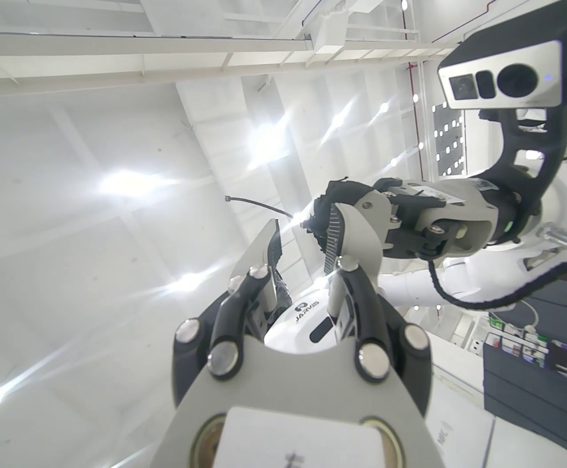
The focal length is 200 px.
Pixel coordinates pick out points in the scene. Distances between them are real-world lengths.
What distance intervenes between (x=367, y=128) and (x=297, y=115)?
245.0 cm

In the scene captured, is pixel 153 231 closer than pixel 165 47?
No

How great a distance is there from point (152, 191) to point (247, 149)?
2.39 m

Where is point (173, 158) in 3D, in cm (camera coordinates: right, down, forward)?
(-294.5, -139.7, 455.4)

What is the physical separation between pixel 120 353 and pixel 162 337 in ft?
2.15

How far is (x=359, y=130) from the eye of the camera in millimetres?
6323

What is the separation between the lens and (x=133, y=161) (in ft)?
14.01

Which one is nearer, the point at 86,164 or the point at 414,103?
the point at 86,164

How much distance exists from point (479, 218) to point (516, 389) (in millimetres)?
5564

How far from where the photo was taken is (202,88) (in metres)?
4.50

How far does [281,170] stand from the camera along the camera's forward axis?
578.4 centimetres

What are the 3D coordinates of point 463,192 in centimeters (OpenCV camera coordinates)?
(11.6, -1.9, 14.1)

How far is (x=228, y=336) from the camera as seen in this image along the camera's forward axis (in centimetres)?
6.5

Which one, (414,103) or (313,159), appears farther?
(414,103)

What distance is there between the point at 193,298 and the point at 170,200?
7.794 ft

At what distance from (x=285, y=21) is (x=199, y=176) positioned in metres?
4.06

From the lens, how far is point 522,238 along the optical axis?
15.2cm

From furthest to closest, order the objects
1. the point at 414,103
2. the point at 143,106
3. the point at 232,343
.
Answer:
the point at 414,103 → the point at 143,106 → the point at 232,343

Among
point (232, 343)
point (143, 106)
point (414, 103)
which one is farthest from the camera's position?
point (414, 103)

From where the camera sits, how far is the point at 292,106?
5.39 meters

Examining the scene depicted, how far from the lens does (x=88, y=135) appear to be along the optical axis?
3.91 meters

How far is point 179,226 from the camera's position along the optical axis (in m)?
4.64

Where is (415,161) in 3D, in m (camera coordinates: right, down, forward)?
(4.367, -2.172, 7.461)
